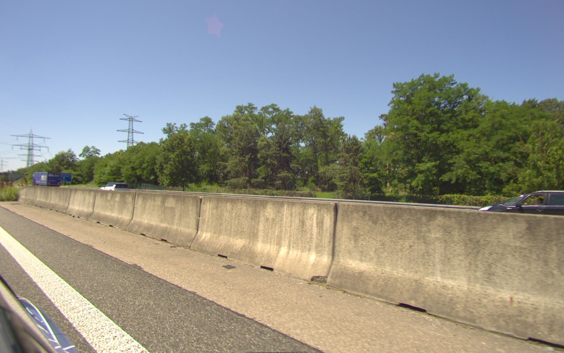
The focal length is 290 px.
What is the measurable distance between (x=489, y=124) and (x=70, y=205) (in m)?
57.1

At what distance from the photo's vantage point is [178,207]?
718 cm

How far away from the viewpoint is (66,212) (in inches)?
509

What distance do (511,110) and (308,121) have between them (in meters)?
42.3

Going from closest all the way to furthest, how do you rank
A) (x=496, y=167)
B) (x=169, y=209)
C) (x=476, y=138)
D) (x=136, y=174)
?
(x=169, y=209)
(x=496, y=167)
(x=476, y=138)
(x=136, y=174)

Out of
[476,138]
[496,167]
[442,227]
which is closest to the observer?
[442,227]

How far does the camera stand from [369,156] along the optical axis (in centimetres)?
6111

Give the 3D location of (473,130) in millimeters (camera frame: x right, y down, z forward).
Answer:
(33818, -7553, 50559)

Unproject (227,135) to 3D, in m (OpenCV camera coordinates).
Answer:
(-13.50, -10.41, 79.14)

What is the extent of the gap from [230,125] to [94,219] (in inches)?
2620

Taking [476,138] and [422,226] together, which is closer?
[422,226]

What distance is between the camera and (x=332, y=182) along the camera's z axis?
7758 centimetres

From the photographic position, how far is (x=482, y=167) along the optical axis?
152 ft

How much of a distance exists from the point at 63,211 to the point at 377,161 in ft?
183

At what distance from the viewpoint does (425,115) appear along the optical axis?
65720mm

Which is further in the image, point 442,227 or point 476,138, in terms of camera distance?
point 476,138

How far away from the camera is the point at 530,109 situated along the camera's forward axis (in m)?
51.0

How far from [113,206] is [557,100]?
101501 millimetres

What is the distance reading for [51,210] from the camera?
15.0m

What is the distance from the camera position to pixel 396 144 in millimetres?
55995

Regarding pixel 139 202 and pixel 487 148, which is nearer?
pixel 139 202

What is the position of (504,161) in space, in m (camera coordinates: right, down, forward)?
(38.53, -2.28, 49.80)

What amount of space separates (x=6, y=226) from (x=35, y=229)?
65.5 inches
